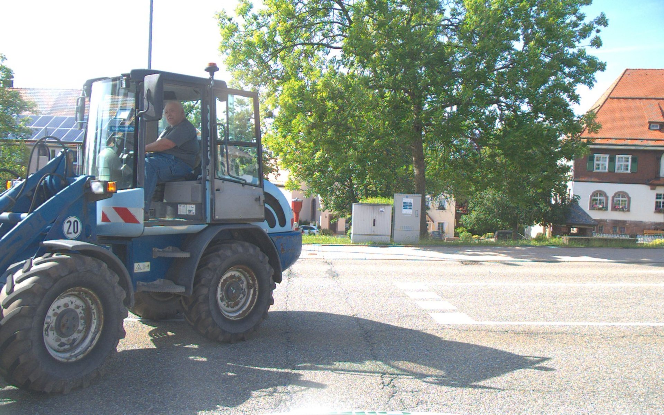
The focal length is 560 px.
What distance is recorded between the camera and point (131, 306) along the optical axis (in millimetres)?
4903

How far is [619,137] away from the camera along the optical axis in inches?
2240

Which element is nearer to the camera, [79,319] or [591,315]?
[79,319]

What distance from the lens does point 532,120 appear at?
16.9 m

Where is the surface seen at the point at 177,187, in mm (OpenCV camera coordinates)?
(-1724, -171, 6010)

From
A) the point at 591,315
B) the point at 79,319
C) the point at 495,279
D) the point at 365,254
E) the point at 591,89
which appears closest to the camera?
the point at 79,319

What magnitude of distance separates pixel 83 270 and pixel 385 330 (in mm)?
3523

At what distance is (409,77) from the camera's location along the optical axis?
16.0m

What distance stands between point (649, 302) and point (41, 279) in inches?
330

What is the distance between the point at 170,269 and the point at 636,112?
63532 millimetres

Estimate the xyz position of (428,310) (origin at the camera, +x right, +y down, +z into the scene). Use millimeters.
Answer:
(1255, 1395, 7686)

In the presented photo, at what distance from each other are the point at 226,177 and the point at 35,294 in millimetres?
2193

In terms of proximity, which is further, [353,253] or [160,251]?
[353,253]

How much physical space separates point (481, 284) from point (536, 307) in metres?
1.94

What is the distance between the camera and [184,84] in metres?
5.66

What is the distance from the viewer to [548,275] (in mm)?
11276

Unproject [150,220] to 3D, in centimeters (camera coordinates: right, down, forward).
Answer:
(-181, 15, 543)

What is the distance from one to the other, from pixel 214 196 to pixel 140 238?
0.95 metres

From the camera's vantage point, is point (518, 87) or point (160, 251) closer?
point (160, 251)

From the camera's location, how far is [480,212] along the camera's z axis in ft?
159

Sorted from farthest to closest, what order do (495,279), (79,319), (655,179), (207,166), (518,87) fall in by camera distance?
(655,179)
(518,87)
(495,279)
(207,166)
(79,319)

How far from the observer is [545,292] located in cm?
933

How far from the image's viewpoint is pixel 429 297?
863cm
